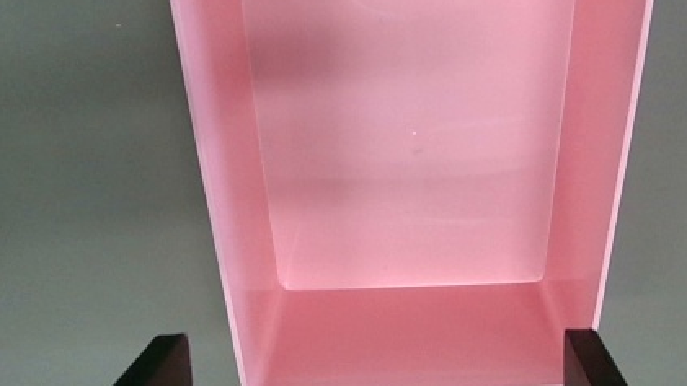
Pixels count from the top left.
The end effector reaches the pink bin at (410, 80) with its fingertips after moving 0.3 inches right, 1.9 inches up and 11.1 inches forward.
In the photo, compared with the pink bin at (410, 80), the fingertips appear lower.
